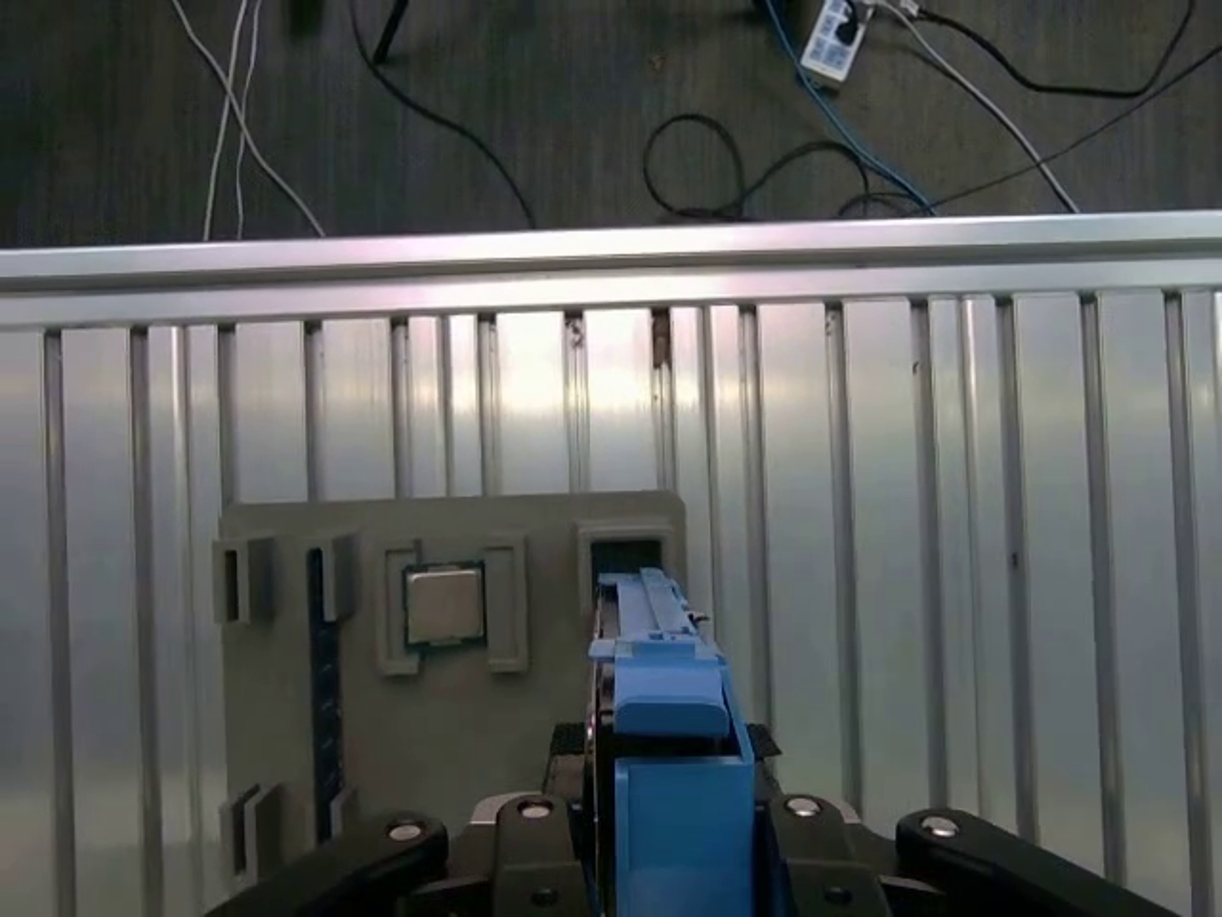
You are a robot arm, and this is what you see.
**Width of the processor chip at pixel <449, 608> please.**
3.3 centimeters

**Estimate the distance from the camera to the processor chip at pixel <449, 608>.
[A] 16.4 centimeters [B] 32.8 centimeters [C] 8.2 centimeters [D] 65.4 centimeters**
B

**Tell me the distance from the viewpoint to the slatted metal table at pixel <955, 575>.
[A] 34.8 centimeters [B] 51.1 centimeters**
A

**distance camera the grey tray at pixel <289, 747>
[A] 17.8 centimeters [B] 33.4 centimeters**
B

